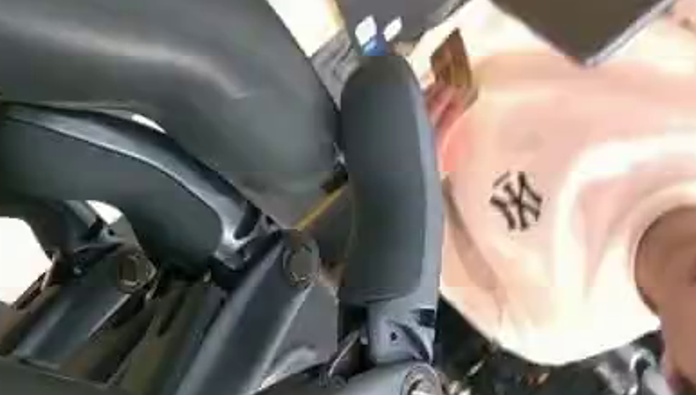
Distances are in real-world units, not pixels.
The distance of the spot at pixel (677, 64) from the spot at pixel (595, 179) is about 15.7 centimetres.
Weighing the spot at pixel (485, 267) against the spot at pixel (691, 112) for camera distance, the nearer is the spot at pixel (691, 112).
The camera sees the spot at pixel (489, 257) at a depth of 97.2 centimetres.
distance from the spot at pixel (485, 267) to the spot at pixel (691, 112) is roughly 30.3 centimetres
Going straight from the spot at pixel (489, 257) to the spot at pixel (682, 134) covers 26.9 centimetres.
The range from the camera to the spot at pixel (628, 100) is 87.2 centimetres.
